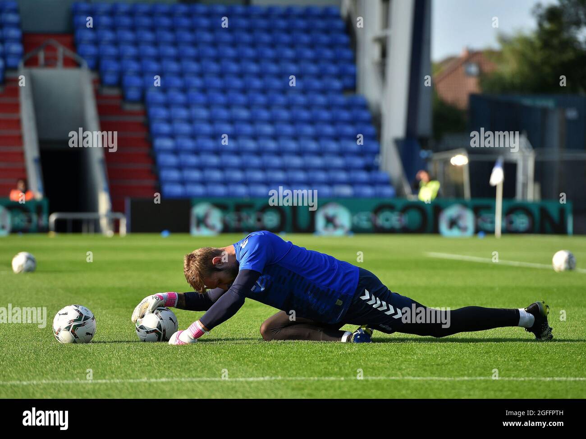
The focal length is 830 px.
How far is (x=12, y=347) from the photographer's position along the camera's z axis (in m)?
6.52

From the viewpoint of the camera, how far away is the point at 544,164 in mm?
35562

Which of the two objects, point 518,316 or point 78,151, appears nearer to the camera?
point 518,316

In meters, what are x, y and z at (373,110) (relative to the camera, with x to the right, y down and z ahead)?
(3.33, -4.47, 34.19)

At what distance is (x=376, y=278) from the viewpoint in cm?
642

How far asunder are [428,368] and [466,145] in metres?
38.5

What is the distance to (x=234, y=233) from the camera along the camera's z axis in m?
25.9

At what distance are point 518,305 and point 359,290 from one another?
12.4ft

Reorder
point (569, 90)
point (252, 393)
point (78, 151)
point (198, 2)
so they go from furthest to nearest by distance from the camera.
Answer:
point (569, 90)
point (198, 2)
point (78, 151)
point (252, 393)

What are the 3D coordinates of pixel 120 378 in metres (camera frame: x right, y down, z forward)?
(-1.08, 1.00, 5.20)

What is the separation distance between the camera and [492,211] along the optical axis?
27.4m

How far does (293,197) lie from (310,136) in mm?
5605

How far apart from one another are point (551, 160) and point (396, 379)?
32.2m

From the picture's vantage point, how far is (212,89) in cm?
3344

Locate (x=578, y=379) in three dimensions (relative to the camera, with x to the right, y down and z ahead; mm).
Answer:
(1815, 1016, 5293)

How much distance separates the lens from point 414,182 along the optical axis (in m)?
30.3

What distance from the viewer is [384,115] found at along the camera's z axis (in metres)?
32.6

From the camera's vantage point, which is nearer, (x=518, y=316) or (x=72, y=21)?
(x=518, y=316)

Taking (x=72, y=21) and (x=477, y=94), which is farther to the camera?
(x=477, y=94)

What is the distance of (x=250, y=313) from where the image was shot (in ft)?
29.9

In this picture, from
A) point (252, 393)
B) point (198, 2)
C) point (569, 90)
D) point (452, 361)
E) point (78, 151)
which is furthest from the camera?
point (569, 90)

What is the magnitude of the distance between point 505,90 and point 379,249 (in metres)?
60.7

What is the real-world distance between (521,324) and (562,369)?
1.12m
